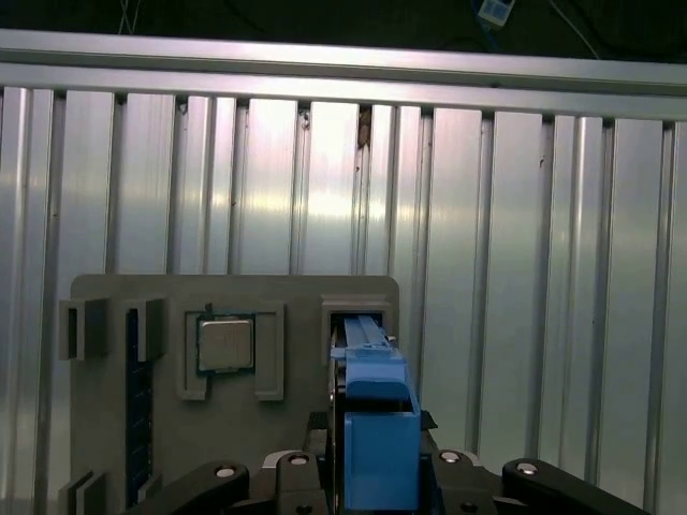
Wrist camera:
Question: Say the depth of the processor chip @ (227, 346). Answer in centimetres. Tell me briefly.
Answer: Close to 25.8 centimetres.

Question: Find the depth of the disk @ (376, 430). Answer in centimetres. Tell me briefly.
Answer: The depth is 11.5 centimetres.

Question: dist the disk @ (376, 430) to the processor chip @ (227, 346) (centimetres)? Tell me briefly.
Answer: ~16.3 centimetres

